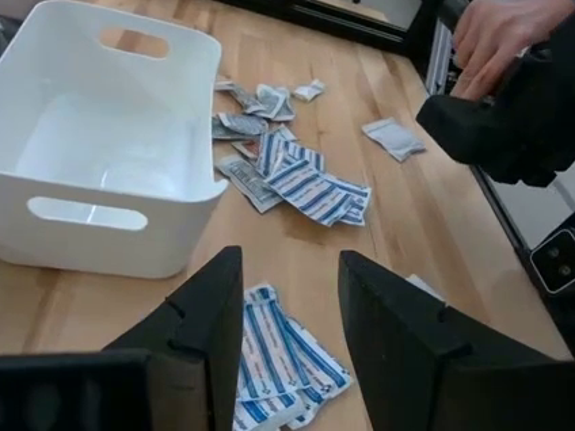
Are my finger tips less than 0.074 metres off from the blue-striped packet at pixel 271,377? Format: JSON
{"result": false}
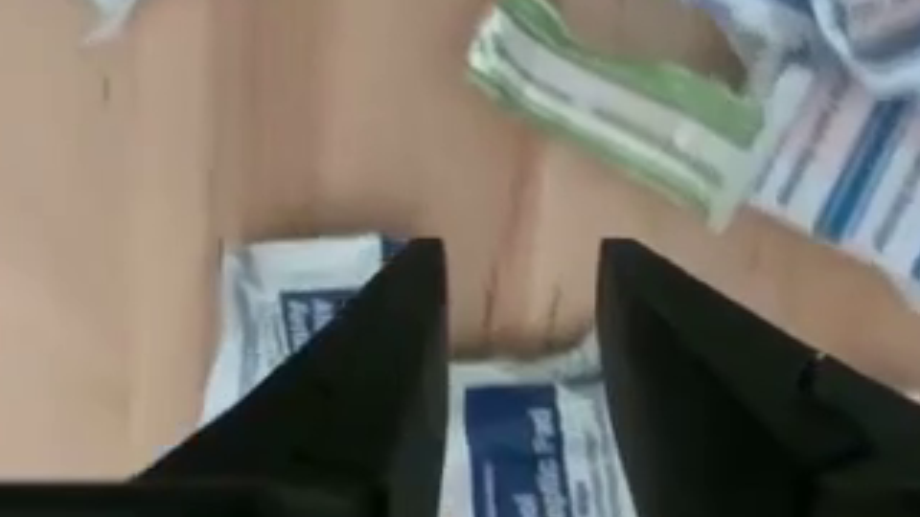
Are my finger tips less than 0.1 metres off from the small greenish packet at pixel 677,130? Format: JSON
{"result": true}
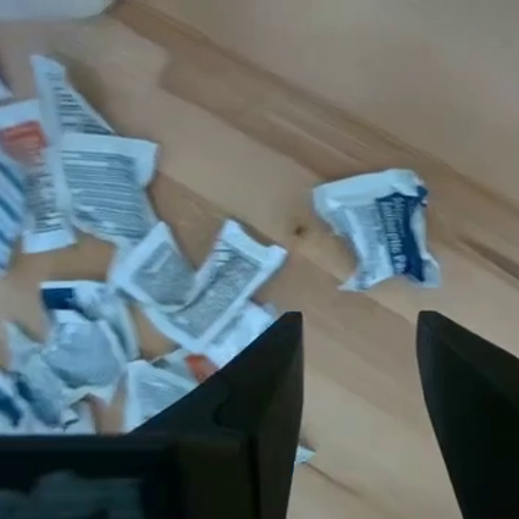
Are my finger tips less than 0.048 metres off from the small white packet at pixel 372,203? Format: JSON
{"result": false}
